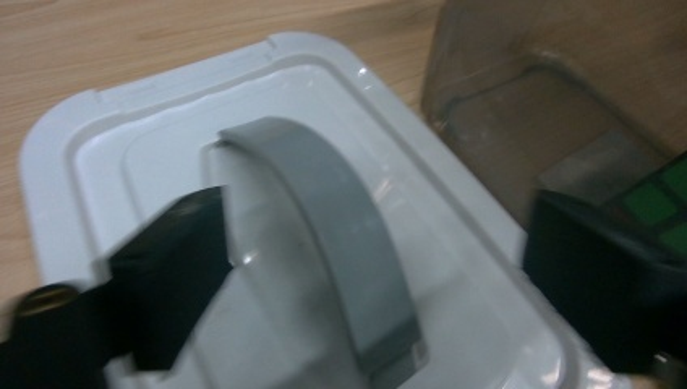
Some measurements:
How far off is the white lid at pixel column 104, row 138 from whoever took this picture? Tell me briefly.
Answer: About 0.171 metres.
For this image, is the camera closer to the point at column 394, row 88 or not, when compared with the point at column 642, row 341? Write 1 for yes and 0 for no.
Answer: 0
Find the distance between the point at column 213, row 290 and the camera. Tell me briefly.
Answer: Roughly 0.084 metres.
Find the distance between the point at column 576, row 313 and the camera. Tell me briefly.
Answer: 0.075 metres, roughly.
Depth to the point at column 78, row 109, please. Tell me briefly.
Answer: 0.176 metres.
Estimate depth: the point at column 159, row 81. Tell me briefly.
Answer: Around 0.189 metres.
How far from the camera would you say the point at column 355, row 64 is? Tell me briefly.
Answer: Looks like 0.207 metres.
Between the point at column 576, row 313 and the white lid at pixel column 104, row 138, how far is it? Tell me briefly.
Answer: Roughly 0.200 metres.
